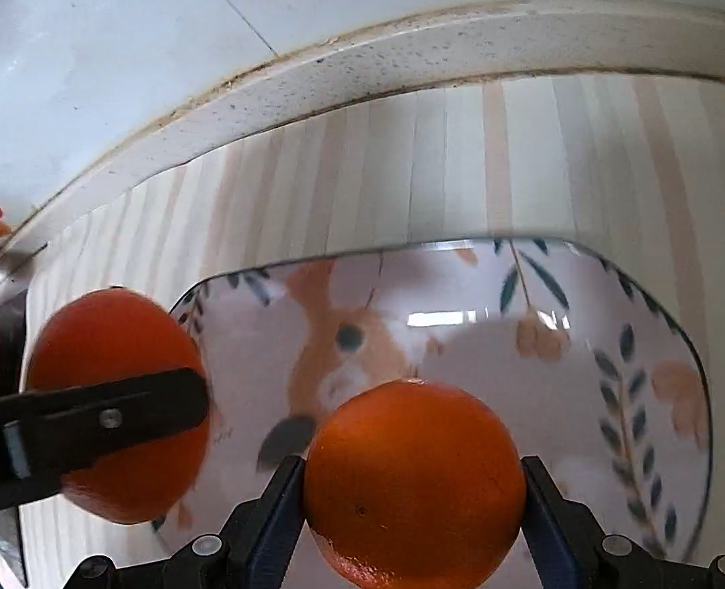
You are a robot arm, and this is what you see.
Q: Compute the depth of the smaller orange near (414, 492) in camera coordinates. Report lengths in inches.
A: around 3.2 inches
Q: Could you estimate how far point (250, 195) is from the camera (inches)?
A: around 10.2 inches
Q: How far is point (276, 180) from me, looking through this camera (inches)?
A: around 9.9 inches
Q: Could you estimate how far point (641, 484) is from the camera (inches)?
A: around 4.4 inches
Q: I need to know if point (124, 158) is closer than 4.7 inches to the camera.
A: no
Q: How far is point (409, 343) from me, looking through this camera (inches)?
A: around 6.7 inches
